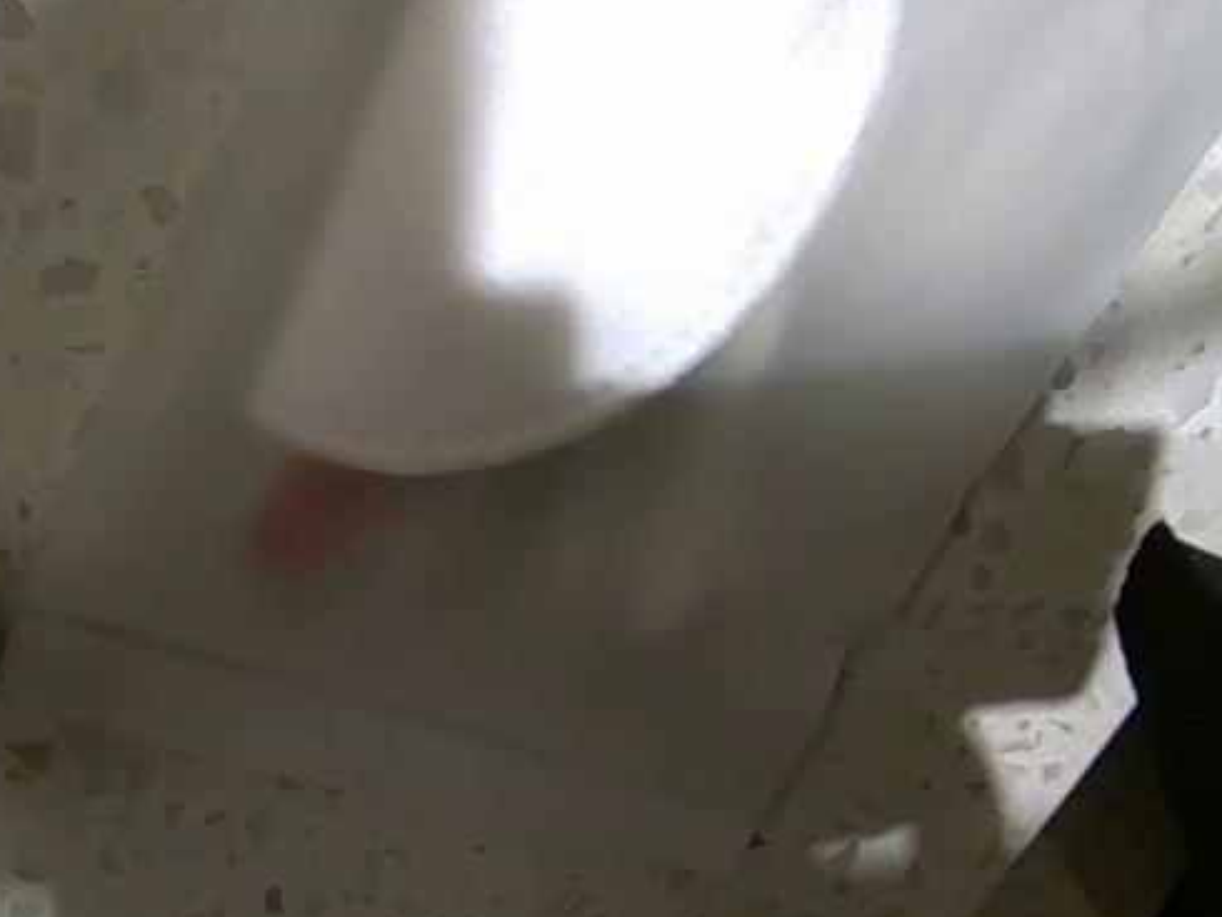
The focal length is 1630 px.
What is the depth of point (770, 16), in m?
0.11
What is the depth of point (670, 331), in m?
0.12
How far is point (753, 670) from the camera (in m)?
0.14
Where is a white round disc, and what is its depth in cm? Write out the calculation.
Position in the image: (606, 128)
Opposite edges: (399, 31), (828, 210)
Size in pixels = sqrt((828 - 399)^2 + (210 - 31)^2) = 465 px
Actual size ≈ 3.3 cm
Depth = focal length * actual size / size in pixels = 1630 * 3.3 / 465 = 11.6 cm
